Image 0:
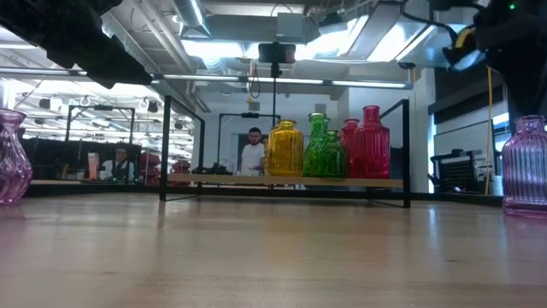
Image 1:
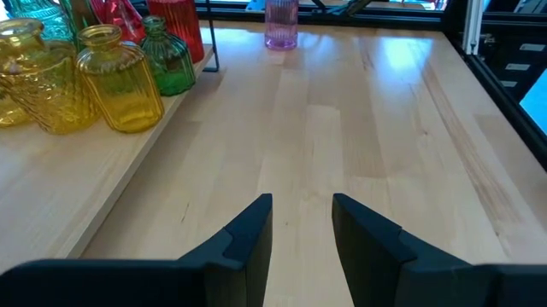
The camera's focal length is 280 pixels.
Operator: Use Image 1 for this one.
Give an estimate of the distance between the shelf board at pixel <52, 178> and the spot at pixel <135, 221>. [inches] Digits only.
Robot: 3.3
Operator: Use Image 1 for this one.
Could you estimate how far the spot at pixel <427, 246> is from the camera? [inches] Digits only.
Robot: 2.6
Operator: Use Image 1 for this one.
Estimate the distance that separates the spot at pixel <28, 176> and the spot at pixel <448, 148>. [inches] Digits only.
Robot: 17.8
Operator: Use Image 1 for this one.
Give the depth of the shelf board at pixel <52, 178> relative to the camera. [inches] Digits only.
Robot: 9.9
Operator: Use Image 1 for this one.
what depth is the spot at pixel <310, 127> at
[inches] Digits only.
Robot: 14.6
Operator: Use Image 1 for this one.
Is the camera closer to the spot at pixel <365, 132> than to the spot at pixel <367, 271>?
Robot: no
